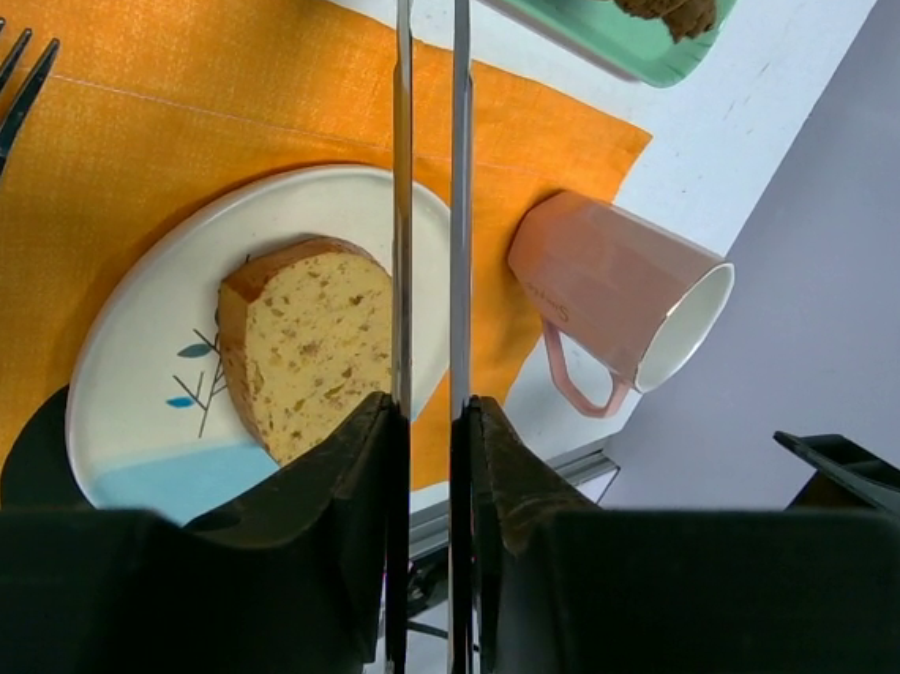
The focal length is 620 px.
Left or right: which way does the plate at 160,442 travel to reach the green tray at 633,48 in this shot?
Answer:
Right.
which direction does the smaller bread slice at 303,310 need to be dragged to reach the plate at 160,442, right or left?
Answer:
Left.
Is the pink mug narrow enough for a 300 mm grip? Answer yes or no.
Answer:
Yes.
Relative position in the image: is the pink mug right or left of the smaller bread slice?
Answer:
Right.
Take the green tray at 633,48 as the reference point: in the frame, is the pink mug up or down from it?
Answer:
Down.
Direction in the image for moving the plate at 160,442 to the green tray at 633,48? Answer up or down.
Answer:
Up.
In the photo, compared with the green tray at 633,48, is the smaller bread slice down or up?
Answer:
Down.
